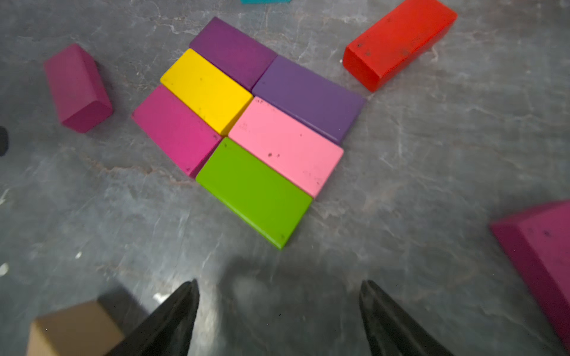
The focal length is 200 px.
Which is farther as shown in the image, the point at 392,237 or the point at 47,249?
the point at 47,249

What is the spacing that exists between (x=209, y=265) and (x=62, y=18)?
0.836 ft

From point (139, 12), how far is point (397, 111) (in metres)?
0.22

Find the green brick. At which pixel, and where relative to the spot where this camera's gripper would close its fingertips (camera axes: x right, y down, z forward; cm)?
(254, 190), offset (-1.3, -4.4, 1.0)

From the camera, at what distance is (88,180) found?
13.7 centimetres

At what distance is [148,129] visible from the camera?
0.12 metres

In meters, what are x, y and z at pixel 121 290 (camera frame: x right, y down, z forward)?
(-0.092, 0.061, 0.116)

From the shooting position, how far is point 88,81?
0.14 meters

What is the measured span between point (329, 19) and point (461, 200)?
5.45 inches

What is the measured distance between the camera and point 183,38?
159 mm

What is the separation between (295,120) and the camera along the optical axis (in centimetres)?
11.3

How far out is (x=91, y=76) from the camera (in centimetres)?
14.6

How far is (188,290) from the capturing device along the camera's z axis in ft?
0.28

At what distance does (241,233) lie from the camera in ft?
0.38

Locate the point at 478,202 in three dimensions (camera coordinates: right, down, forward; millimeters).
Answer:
(104, 12, 104)

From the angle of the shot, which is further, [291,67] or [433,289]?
[291,67]

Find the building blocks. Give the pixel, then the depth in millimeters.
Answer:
(286, 144), 110 millimeters

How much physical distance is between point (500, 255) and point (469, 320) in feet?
0.11
